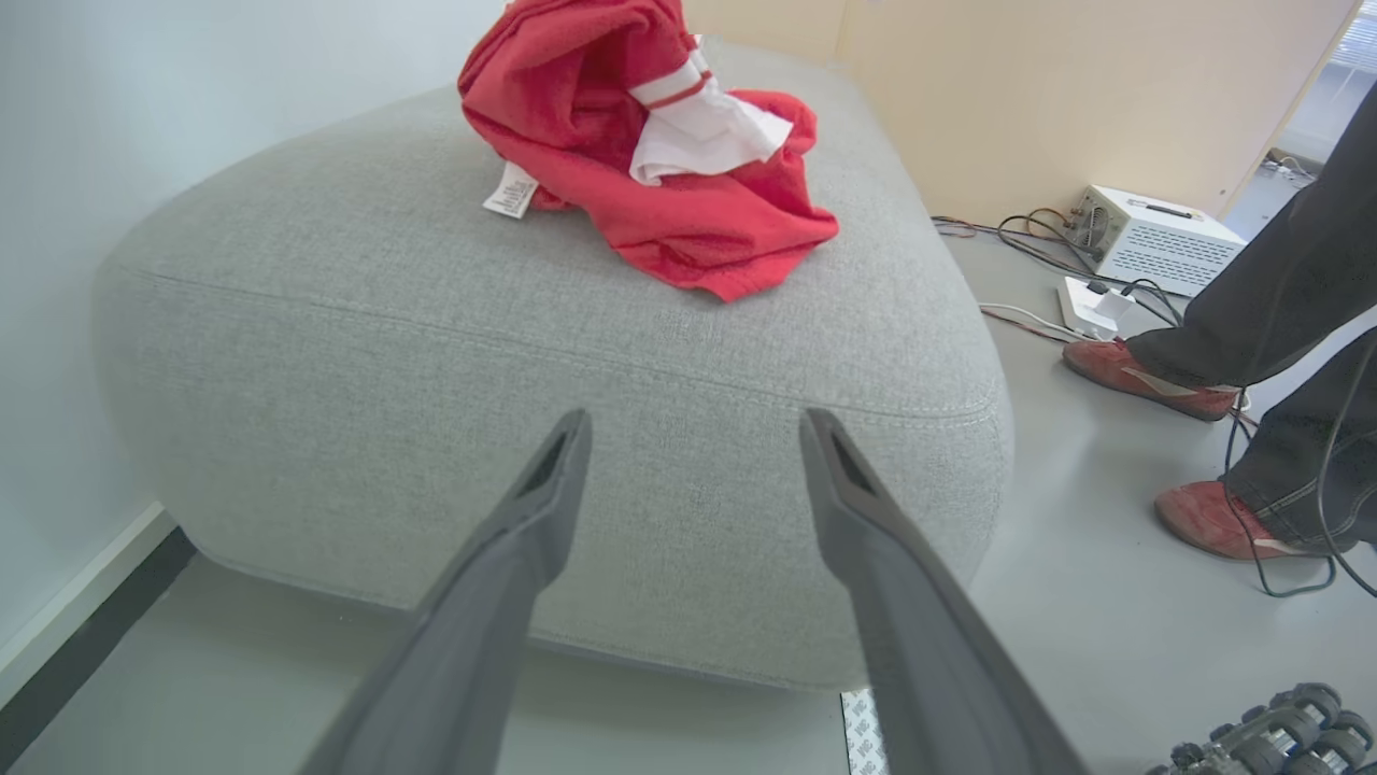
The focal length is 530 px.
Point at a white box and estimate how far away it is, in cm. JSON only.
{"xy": [1158, 238], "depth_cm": 110.6}
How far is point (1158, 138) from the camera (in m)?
1.16
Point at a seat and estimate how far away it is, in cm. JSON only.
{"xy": [429, 322], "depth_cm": 25.3}
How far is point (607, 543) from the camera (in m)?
0.27
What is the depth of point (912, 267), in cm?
32.9
